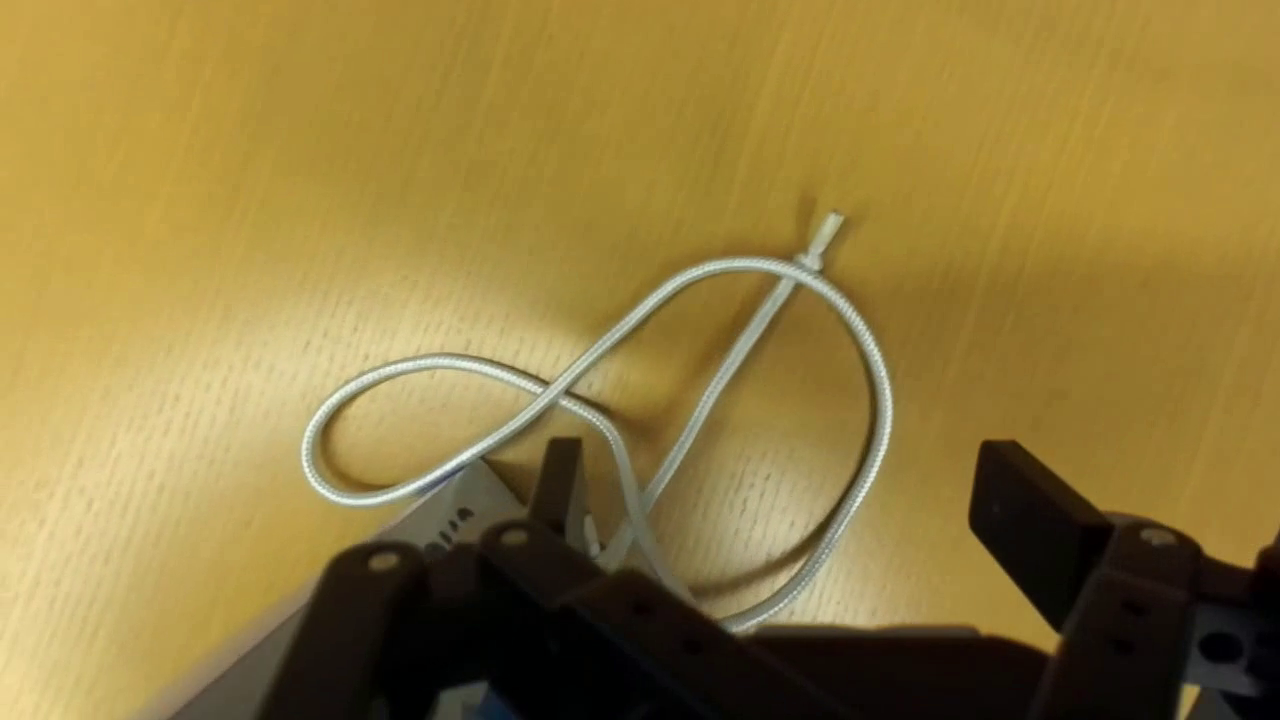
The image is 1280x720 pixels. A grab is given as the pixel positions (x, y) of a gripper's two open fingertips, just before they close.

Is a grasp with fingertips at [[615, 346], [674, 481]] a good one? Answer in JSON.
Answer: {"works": false, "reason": "misses"}

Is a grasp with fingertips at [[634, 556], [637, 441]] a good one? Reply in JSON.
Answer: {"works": false, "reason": "slips"}

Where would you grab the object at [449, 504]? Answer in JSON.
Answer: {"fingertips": [[510, 332], [562, 474]]}

